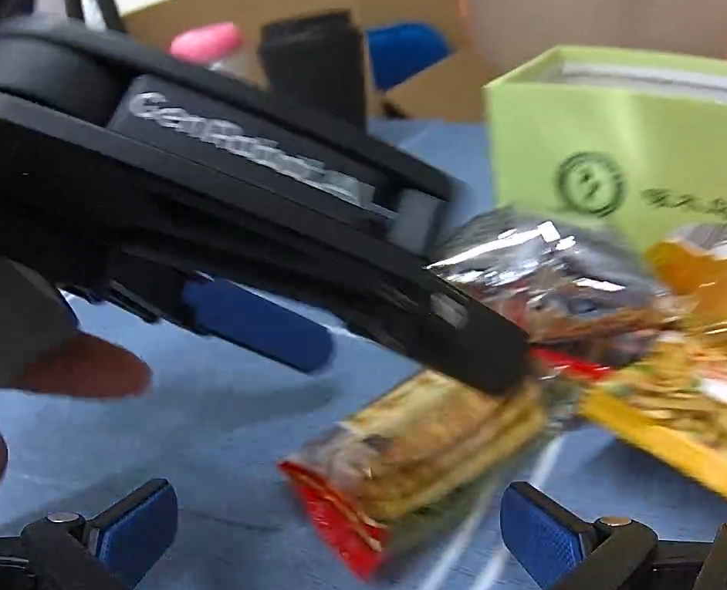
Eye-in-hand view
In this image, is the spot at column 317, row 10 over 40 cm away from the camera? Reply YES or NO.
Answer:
YES
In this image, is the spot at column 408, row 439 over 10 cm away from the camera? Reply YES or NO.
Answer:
YES
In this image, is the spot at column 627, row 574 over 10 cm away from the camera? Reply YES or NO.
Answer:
NO
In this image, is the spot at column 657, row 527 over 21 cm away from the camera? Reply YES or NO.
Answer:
NO
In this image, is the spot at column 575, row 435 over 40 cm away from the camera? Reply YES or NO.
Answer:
NO
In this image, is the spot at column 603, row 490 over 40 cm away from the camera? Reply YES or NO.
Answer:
NO
